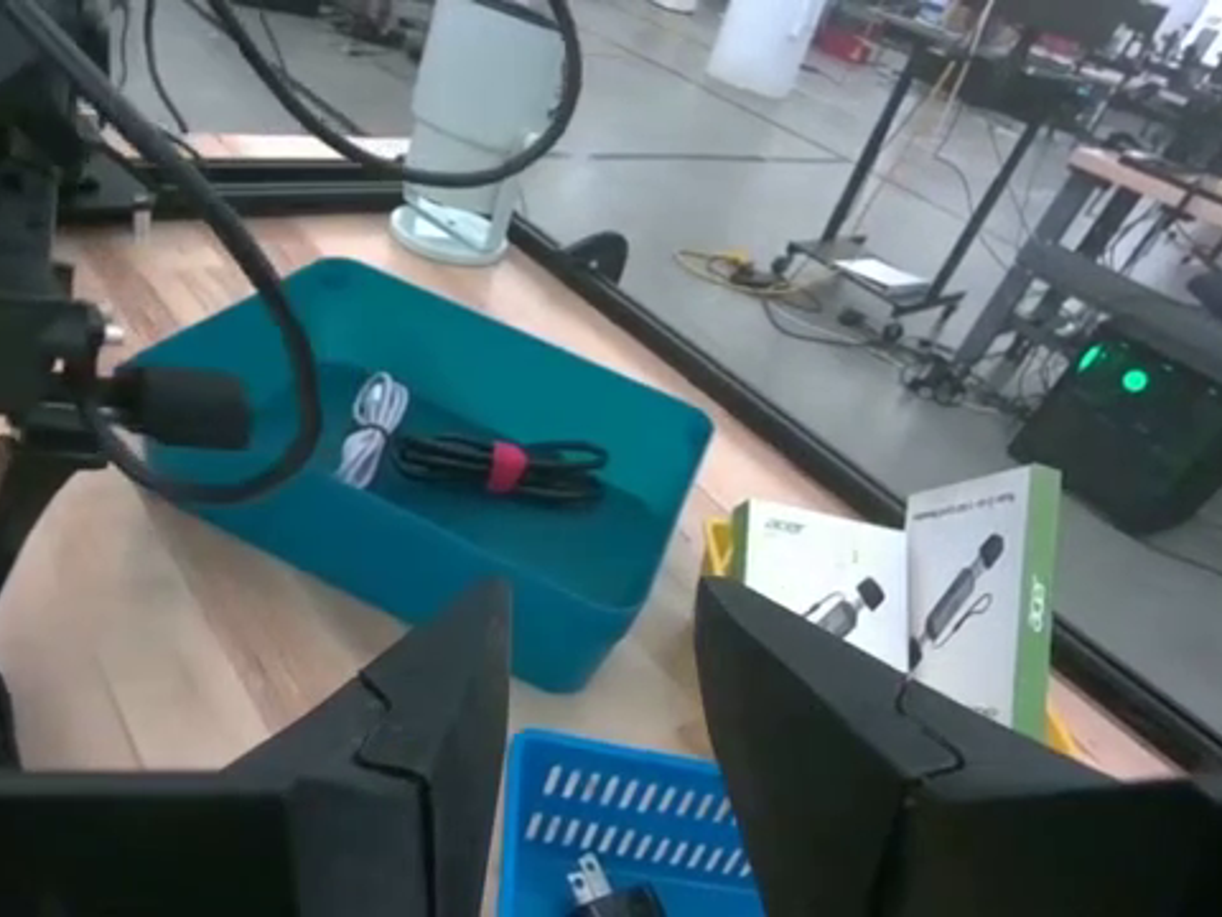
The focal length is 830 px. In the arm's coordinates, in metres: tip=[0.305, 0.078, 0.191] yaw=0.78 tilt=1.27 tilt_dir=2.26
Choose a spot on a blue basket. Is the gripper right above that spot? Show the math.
Blue basket: at (630, 803)
Going straight down, the gripper lands: below the image
Error right in the image ≈ 0.075 m
Error up in the image ≈ 0.078 m
Image right, in the arm's axes = (cos(yaw), sin(yaw)) = (cos(0.78), sin(0.78)) = (0.711, 0.703)
Image up, in the arm's axes = (-sin(yaw), cos(yaw)) = (-0.703, 0.711)
Move = error right × image right + error up × image up = 0.075 × (0.711, 0.703) + 0.078 × (-0.703, 0.711) = (-0.002, 0.108) m
Target = tip + move = (0.305, 0.078) + (-0.002, 0.108) = (0.303, 0.186) m
Length of the move = √((-0.002)² + 0.108²) = 0.108 m
Lined up (within 0.02 m)? 0.108 ≥ 0.02, so no
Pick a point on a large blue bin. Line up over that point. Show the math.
Large blue bin: at (403, 538)
Going straight down, the gripper lands: below the image
Error right in the image ≈ -0.018 m
Error up in the image ≈ 0.175 m
Image right, in the arm's axes = (cos(yaw), sin(yaw)) = (cos(0.78), sin(0.78)) = (0.711, 0.703)
Image up, in the arm's axes = (-sin(yaw), cos(yaw)) = (-0.703, 0.711)
Move = error right × image right + error up × image up = -0.018 × (0.711, 0.703) + 0.175 × (-0.703, 0.711) = (-0.136, 0.112) m
Target = tip + move = (0.305, 0.078) + (-0.136, 0.112) = (0.169, 0.190) m
Length of the move = √((-0.136)² + 0.112²) = 0.176 m
Already lined up (within 0.02 m)? 0.176 ≥ 0.02, so no
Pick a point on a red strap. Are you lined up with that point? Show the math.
Red strap: at (510, 459)
Going straight down, the gripper lands: below the image
Error right in the image ≈ 0.032 m
Error up in the image ≈ 0.279 m
Image right, in the arm's axes = (cos(yaw), sin(yaw)) = (cos(0.78), sin(0.78)) = (0.711, 0.703)
Image up, in the arm's axes = (-sin(yaw), cos(yaw)) = (-0.703, 0.711)
Move = error right × image right + error up × image up = 0.032 × (0.711, 0.703) + 0.279 × (-0.703, 0.711) = (-0.173, 0.221) m
Target = tip + move = (0.305, 0.078) + (-0.173, 0.221) = (0.132, 0.299) m
Length of the move = √((-0.173)² + 0.221²) = 0.281 m
Lined up (within 0.02 m)? 0.281 ≥ 0.02, so no
